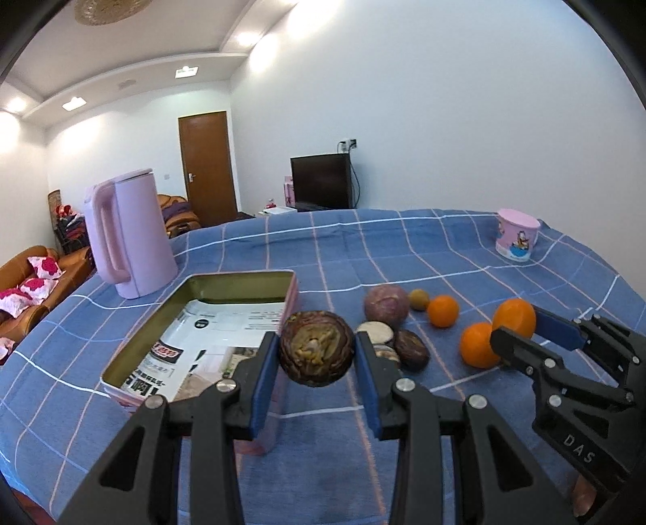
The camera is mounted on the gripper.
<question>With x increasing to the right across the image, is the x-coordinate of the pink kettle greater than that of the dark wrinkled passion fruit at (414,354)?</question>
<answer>No</answer>
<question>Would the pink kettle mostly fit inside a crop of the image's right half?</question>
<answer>No</answer>
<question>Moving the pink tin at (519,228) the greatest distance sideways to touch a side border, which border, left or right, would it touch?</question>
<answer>Left</answer>
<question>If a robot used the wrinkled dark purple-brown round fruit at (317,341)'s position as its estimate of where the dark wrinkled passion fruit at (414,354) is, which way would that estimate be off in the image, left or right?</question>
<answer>Left</answer>
